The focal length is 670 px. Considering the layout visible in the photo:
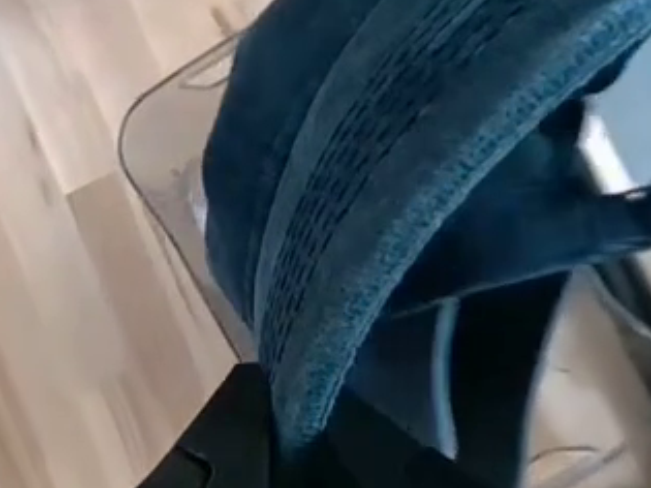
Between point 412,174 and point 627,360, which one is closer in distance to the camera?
point 412,174

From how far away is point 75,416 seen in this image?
1.301 feet

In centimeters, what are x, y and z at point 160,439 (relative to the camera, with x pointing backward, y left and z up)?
(-40.0, 10.3, -12.1)

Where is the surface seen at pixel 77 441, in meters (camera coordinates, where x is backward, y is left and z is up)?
(-0.395, 0.155, -0.123)

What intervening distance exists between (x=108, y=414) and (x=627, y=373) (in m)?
0.314

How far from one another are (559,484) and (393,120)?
39.0 cm

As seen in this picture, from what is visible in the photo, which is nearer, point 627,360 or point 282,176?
point 282,176

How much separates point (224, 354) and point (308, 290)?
33.2 cm

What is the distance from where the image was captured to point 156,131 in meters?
0.418

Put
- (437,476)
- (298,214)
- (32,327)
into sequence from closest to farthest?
(437,476) → (298,214) → (32,327)

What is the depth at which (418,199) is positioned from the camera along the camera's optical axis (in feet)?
0.258

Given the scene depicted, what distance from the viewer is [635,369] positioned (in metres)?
0.425

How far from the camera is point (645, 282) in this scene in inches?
16.33

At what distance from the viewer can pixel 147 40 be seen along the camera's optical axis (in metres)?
0.424

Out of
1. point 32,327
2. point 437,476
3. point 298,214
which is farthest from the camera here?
point 32,327

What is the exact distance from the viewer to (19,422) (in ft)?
1.289

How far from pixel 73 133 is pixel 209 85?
0.093 m

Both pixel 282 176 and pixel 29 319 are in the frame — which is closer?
pixel 282 176

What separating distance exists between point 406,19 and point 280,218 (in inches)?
1.25

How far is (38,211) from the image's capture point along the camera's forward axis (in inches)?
16.03

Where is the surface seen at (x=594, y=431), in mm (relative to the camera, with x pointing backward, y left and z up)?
(-422, -157, -112)

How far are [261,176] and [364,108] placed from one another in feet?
0.088

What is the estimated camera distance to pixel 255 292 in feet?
0.345
